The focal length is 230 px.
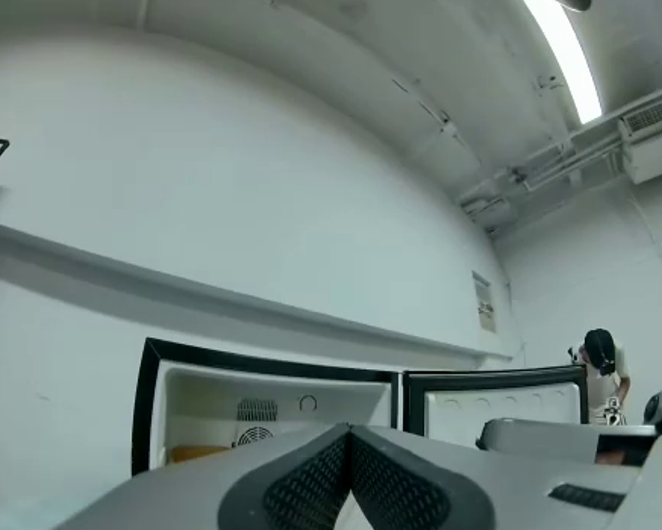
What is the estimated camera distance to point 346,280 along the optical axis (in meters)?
1.010

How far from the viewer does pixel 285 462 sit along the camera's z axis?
60 millimetres

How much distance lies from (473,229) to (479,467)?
2.594m

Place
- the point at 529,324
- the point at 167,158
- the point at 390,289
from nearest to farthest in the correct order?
the point at 167,158 → the point at 390,289 → the point at 529,324

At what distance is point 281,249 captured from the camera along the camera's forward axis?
0.908m

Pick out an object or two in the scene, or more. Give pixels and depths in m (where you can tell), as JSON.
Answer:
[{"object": "container", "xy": [197, 453]}, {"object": "fridge", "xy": [268, 408], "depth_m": 0.425}, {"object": "person", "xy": [605, 371]}]

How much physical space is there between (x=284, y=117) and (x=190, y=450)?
152.5 cm

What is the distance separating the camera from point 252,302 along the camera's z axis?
816mm

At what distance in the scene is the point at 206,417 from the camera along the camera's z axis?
35.7 cm

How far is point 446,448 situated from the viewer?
0.061 meters

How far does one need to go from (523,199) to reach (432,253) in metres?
1.621

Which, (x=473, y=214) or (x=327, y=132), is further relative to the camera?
(x=473, y=214)

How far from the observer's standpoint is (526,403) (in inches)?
11.04

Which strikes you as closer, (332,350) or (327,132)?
(332,350)

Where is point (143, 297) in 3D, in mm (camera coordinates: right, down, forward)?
(-677, 91, 707)

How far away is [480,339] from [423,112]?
70.23 inches

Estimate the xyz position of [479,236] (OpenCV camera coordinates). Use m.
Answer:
(1.572, -0.349, 2.179)

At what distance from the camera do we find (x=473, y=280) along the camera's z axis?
1711mm
